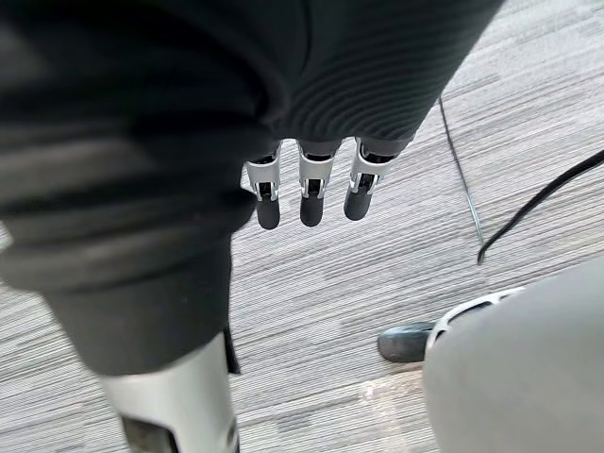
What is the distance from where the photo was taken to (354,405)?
0.522 metres

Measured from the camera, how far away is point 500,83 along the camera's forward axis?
0.575m

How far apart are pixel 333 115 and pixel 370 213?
543mm

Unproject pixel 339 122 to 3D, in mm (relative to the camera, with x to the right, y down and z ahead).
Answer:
(12, -31, 76)

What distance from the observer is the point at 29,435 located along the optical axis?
72.1cm

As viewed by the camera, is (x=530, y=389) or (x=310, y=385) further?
(x=310, y=385)

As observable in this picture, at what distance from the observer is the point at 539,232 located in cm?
49.9

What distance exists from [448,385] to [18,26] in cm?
22.9

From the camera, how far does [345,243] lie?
23.40 inches

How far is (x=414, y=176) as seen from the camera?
1.914 feet

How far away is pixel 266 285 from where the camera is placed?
2.043 feet

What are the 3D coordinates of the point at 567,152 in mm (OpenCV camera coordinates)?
(505, -157, 513)

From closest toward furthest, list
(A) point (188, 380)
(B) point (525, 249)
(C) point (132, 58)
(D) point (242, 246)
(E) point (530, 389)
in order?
(C) point (132, 58), (A) point (188, 380), (E) point (530, 389), (B) point (525, 249), (D) point (242, 246)

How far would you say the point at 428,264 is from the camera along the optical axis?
21.24 inches

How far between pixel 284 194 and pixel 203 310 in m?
0.611

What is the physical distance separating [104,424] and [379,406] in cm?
63.4

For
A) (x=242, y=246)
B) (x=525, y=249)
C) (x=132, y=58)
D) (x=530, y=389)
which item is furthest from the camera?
(x=242, y=246)

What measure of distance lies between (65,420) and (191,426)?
928 millimetres

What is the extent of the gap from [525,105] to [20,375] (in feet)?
4.586

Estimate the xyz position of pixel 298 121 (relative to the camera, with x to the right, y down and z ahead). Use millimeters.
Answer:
(1, -29, 71)

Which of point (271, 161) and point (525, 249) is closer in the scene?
point (271, 161)

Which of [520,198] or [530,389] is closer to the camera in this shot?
[530,389]

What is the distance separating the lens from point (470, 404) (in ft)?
0.511
